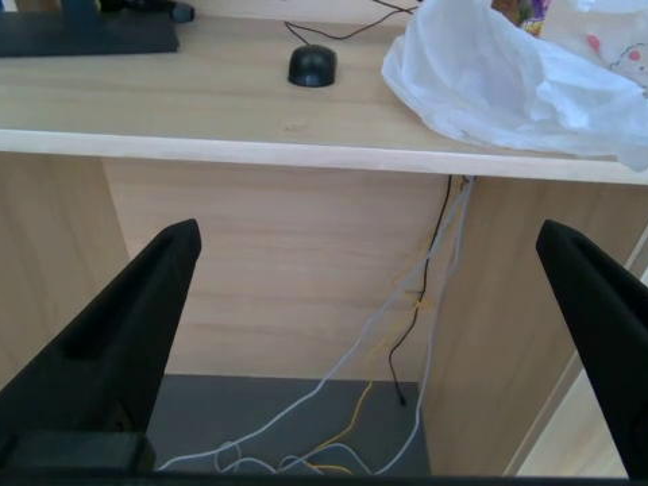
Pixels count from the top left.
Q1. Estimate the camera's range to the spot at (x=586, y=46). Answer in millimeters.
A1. 518 millimeters from the camera.

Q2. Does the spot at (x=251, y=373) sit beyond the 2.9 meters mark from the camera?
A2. no

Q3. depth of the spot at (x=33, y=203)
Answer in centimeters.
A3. Somewhere near 71.4 centimeters.

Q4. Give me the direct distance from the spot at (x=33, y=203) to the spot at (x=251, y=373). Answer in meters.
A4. Roughly 0.790 meters in a straight line.

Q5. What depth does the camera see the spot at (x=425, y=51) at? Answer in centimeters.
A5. Roughly 40.2 centimeters from the viewpoint.

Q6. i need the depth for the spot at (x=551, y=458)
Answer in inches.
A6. It's roughly 25.2 inches from the lens.

